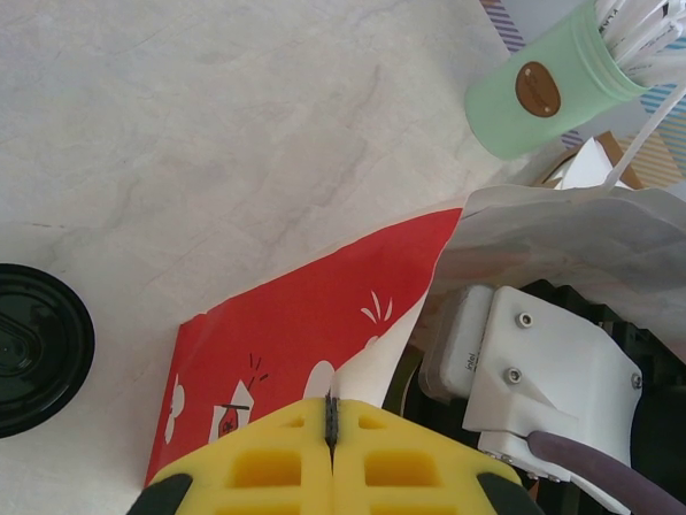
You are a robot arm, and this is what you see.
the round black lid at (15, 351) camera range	24.6 centimeters.
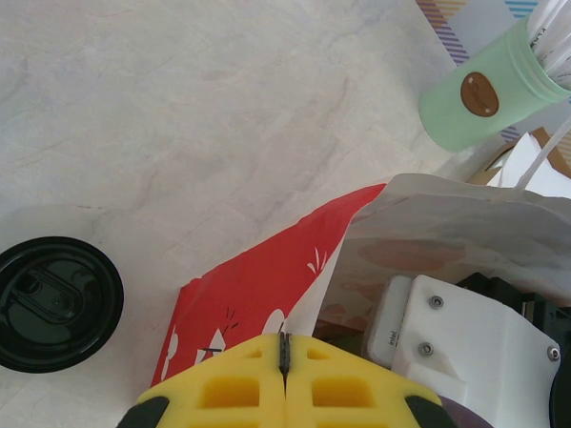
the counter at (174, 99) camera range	37.1 centimeters.
